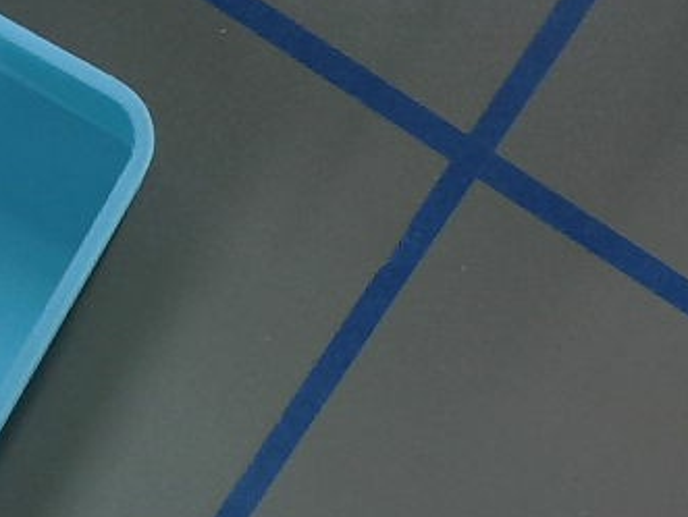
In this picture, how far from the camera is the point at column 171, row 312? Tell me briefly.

320 millimeters from the camera.

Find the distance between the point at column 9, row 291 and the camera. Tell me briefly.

Maybe 310 millimeters.

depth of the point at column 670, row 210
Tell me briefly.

About 339 millimeters from the camera.

